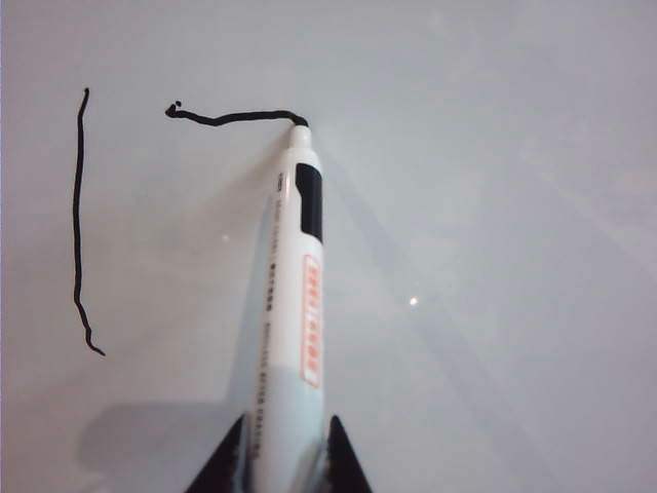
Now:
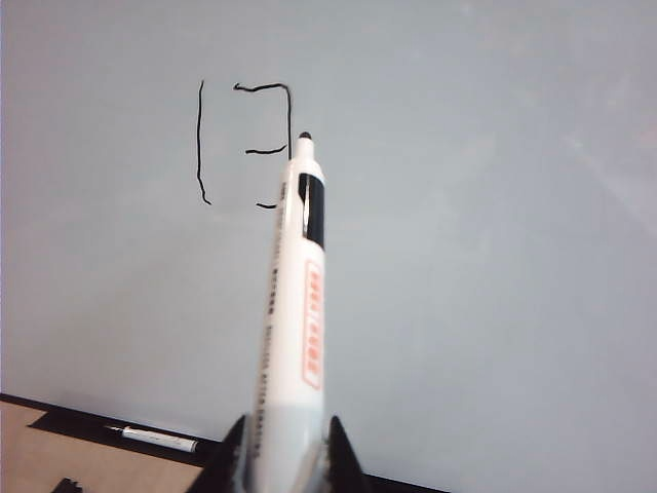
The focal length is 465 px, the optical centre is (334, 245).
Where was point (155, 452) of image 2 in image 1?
out of view
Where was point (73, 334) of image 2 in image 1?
out of view
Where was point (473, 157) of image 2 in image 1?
out of view
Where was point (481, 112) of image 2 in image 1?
out of view
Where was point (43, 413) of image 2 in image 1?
out of view
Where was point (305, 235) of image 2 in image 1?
moved
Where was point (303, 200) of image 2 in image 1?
moved
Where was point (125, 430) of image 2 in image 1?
out of view
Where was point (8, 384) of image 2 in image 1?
out of view
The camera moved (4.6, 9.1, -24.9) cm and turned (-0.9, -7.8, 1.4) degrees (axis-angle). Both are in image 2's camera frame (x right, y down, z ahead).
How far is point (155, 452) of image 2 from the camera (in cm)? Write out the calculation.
Match in image 1: out of view, so can't triangulate
Depth ≈ 63.3 cm
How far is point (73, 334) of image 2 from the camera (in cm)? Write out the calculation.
Match in image 1: out of view, so can't triangulate
Depth ≈ 60.8 cm
